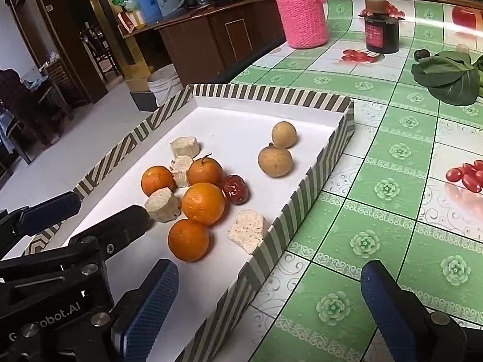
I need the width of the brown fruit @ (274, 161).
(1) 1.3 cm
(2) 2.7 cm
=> 2
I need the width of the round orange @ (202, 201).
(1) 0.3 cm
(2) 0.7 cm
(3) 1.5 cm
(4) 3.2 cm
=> 4
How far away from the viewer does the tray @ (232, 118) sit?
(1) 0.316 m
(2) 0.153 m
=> 1
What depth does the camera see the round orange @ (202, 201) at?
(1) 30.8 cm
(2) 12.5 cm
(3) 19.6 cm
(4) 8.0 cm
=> 3
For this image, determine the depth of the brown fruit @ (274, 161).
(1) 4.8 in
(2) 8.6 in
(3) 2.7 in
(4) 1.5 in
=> 2
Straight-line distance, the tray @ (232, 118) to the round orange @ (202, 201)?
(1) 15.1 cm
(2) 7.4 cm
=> 1
